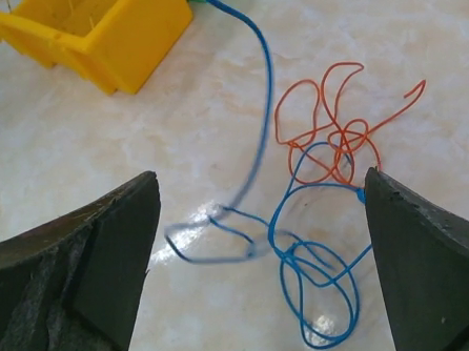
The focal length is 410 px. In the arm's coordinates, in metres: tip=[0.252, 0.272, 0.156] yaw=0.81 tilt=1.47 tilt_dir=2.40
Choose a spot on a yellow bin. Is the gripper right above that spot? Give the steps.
Yellow bin: at (89, 14)
Going straight down, the gripper lands at: (306, 278)
Error right in the picture ~ -0.219 m
Error up in the picture ~ 0.278 m
Picture right, in the arm's axes = (cos(yaw), sin(yaw)) = (cos(0.81), sin(0.81)) = (0.689, 0.724)
Picture up, in the arm's axes = (-sin(yaw), cos(yaw)) = (-0.724, 0.689)
Move = error right * picture right + error up * picture up = -0.219 * (0.689, 0.724) + 0.278 * (-0.724, 0.689) = (-0.352, 0.033) m
Target = tip + move = (0.252, 0.272) + (-0.352, 0.033) = (-0.100, 0.305) m
Length of the move = sqrt((-0.352)**2 + 0.033**2) = 0.354 m
Lined up (within 0.02 m)? 0.354 >= 0.02, so no
